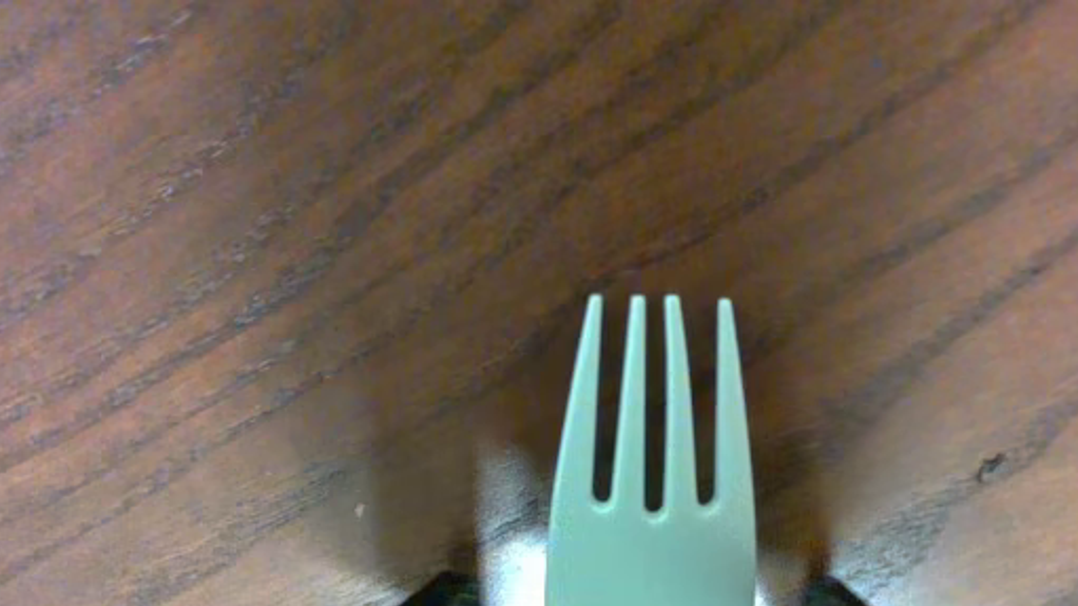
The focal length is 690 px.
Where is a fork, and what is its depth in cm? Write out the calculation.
Pixel: (648, 569)
Endpoints: (551, 526), (754, 526)
Span in pixels = 754 - 551 = 203 px
Physical span ≈ 2.5 cm
Distance = focal length × physical span / span in pixels = 690 × 2.5 / 203 = 8.5 cm
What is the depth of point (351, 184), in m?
0.081
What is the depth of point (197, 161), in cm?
8.1
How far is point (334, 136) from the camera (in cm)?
8.0
